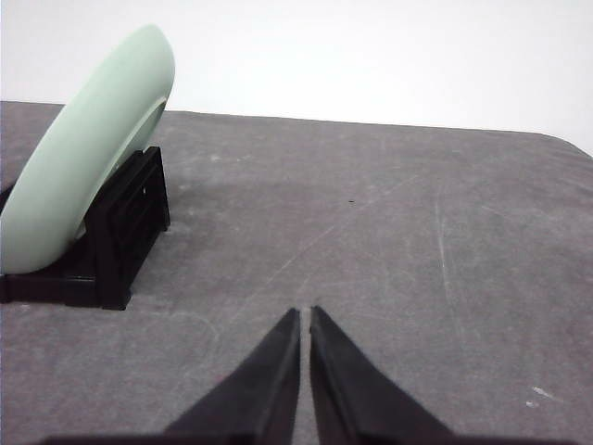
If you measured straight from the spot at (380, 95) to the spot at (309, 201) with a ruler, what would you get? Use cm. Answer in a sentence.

distance from the spot at (380, 95) to the spot at (309, 201) is roughly 32.3 centimeters

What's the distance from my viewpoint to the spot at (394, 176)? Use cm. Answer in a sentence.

The estimated depth of the spot at (394, 176) from the camera is 52.9 centimeters.

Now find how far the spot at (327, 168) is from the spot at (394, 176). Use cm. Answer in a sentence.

The actual distance between the spot at (394, 176) and the spot at (327, 168) is close to 8.5 centimeters.

